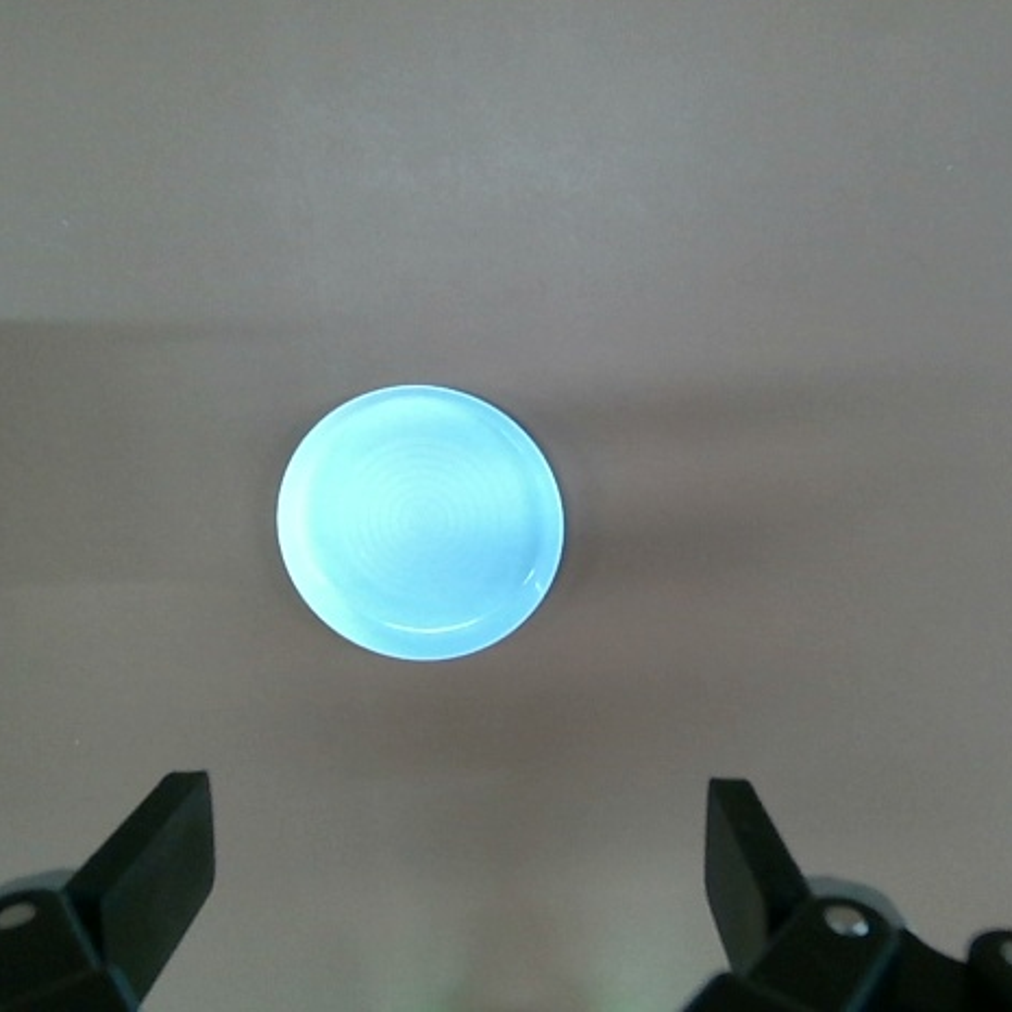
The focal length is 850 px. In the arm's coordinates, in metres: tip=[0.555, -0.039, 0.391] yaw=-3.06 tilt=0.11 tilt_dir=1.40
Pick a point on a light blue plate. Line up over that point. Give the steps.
Light blue plate: pixel (418, 506)
Going straight down, the gripper lands at: (517, 451)
Gap right in the image ≈ -0.066 m
Gap up in the image ≈ -0.037 m
Image right, in the arm's axes = (cos(yaw), sin(yaw)) = (cos(-3.06), sin(-3.06)) = (-0.997, -0.082)
Image up, in the arm's axes = (-sin(yaw), cos(yaw)) = (0.082, -0.997)
Move = gap right × image right + gap up × image up = -0.066 × (-0.997, -0.082) + (-0.037) × (0.082, -0.997) = (0.063, 0.042) m
Goal = tip + move = (0.555, -0.039) + (0.063, 0.042) = (0.618, 0.003) m
Length of the move = √(0.063² + 0.042²) = 0.076 m
Lined up before the move (within 0.02 m)? 0.076 ≥ 0.02, so no
